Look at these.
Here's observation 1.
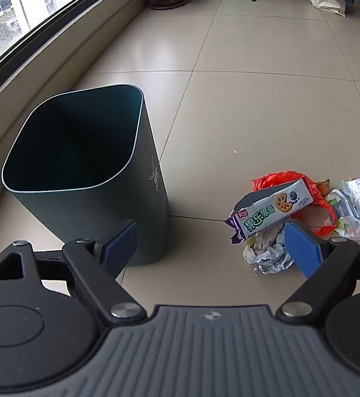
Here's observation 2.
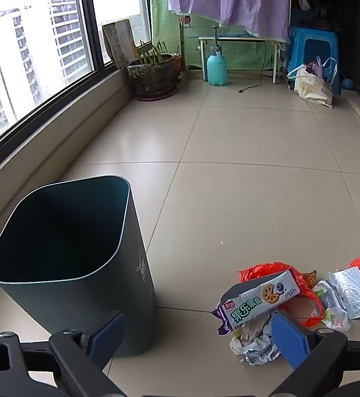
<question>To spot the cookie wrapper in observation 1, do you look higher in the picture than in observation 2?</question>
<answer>yes</answer>
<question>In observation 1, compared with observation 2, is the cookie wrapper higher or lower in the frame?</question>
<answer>higher</answer>
